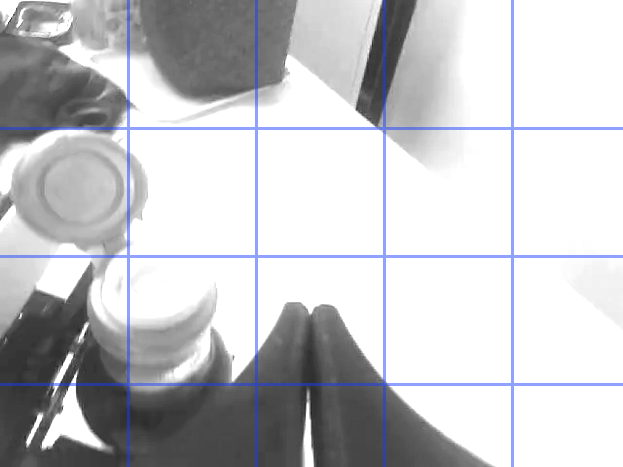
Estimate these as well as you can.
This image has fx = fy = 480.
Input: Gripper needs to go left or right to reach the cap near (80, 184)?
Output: left
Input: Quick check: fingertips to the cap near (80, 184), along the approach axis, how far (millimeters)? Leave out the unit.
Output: 48
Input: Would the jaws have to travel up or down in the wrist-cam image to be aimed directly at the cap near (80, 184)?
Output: up
